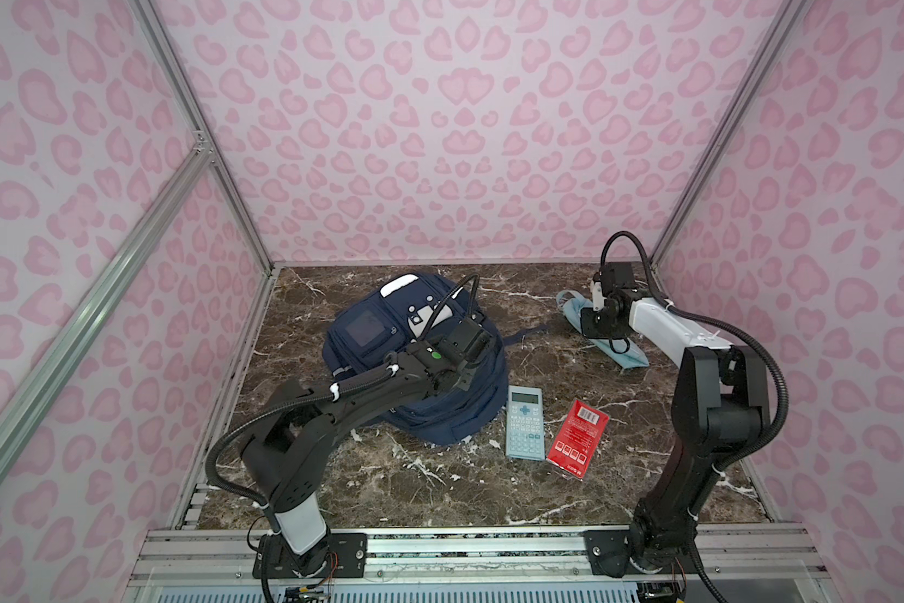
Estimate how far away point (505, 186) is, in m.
1.075
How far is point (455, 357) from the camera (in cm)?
67.1
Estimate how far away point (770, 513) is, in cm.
83.3
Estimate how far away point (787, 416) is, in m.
0.468
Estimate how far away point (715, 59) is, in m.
0.845
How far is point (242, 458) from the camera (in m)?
0.488
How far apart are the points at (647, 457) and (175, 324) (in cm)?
104.9
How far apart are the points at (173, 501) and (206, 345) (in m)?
0.336
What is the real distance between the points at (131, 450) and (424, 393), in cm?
57.2
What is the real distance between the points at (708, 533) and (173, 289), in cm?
118.1
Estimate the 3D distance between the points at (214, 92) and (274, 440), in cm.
79.0
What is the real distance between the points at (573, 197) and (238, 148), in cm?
85.9
